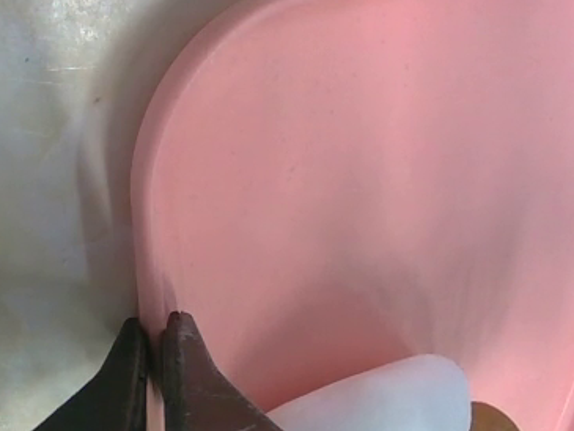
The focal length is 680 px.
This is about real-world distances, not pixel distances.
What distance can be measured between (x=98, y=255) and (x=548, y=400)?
0.808ft

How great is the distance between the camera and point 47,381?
0.137m

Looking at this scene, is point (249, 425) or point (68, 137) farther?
point (68, 137)

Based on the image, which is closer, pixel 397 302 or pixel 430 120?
pixel 430 120

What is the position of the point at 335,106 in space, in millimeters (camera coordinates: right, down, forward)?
(10, -24, 155)

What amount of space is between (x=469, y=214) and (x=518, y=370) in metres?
0.101

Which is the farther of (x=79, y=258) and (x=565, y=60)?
(x=565, y=60)

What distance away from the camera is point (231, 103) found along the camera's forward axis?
0.136 metres

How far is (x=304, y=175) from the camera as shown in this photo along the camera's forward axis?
15.8cm

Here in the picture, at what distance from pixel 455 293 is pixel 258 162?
0.334 ft

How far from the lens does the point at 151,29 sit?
0.121m

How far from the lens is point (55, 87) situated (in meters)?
0.113

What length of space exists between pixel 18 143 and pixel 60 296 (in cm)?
3.5

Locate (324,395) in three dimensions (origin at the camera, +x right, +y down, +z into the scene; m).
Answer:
(0.010, 0.049, 0.189)

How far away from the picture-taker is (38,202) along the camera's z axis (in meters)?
0.119

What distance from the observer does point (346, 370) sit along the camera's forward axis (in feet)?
0.669

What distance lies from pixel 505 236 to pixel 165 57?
0.141m

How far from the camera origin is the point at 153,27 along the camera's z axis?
12.1cm

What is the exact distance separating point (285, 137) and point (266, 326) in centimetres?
5.0

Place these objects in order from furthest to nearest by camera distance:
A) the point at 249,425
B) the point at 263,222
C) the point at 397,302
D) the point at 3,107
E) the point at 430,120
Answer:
the point at 397,302
the point at 430,120
the point at 263,222
the point at 3,107
the point at 249,425

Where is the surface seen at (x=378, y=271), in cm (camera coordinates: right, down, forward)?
(2.4, 1.5, 19.3)

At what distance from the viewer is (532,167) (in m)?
0.220

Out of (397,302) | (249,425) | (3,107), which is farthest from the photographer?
(397,302)
